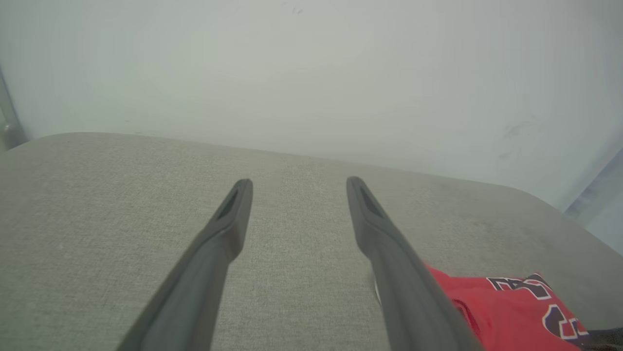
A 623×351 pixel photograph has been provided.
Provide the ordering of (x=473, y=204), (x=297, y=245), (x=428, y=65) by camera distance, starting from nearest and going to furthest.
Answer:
1. (x=297, y=245)
2. (x=473, y=204)
3. (x=428, y=65)

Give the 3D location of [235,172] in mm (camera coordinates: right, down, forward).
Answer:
(-115, 7, 367)

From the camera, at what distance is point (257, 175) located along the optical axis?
36.8cm

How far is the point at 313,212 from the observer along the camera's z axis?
31.6 centimetres

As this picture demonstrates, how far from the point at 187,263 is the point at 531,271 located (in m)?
0.427

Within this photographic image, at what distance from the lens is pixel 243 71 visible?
22.13 inches

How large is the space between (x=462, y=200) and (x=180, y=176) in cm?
47.6

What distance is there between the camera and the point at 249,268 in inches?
8.93

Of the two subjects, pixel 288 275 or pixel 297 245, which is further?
pixel 297 245

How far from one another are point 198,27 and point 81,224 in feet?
1.502

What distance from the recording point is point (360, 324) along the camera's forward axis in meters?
0.205

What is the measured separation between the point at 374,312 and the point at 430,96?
0.600 meters

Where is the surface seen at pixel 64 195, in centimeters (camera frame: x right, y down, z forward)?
(-27.5, 3.2, 25.4)

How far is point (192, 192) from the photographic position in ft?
0.990

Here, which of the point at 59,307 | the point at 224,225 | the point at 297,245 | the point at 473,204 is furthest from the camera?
the point at 473,204

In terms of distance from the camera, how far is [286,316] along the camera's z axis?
0.198 meters

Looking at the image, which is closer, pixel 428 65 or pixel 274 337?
pixel 274 337

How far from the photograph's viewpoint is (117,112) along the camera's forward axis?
1.912 ft

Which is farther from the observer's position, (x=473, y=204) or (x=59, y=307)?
(x=473, y=204)

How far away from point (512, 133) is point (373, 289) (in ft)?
2.631

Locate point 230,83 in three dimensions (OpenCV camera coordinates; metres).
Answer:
(-0.193, -0.202, 0.573)

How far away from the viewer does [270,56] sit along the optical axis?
1.810 ft

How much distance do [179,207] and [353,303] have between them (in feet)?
0.699
